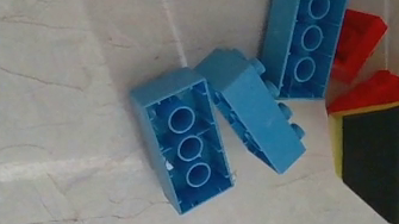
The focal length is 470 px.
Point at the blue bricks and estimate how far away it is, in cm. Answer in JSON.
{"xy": [227, 104], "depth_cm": 21.7}
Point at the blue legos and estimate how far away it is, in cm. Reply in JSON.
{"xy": [182, 145], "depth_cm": 22.2}
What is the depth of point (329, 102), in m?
0.282
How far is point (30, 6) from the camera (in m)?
0.189
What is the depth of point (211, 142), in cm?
22.6
